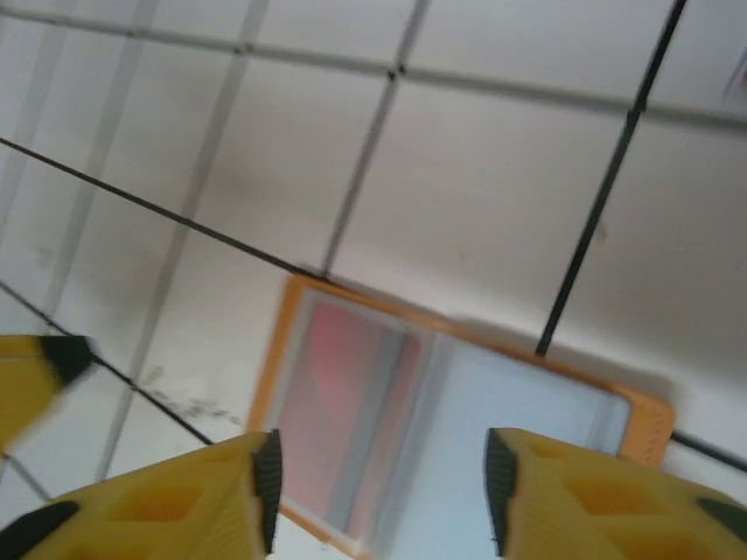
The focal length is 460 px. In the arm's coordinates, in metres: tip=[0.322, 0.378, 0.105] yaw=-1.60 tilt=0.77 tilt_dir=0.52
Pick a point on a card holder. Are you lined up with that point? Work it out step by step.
Card holder: pixel (467, 408)
Going straight down, the gripper lands at: (484, 414)
Gap right in the image ≈ -0.006 m
Gap up in the image ≈ 0.002 m
Image right, in the arm's axes = (cos(yaw), sin(yaw)) = (cos(-1.60), sin(-1.60)) = (-0.029, -1.000)
Image up, in the arm's axes = (-sin(yaw), cos(yaw)) = (1.000, -0.029)
Move = gap right × image right + gap up × image up = -0.006 × (-0.029, -1.000) + 0.002 × (1.000, -0.029) = (0.002, 0.006) m
New position = tip + move = (0.322, 0.378) + (0.002, 0.006) = (0.324, 0.384) m
Length of the move = √(0.002² + 0.006²) = 0.006 m
Lined up (within 0.02 m)? 0.006 < 0.02, so yes
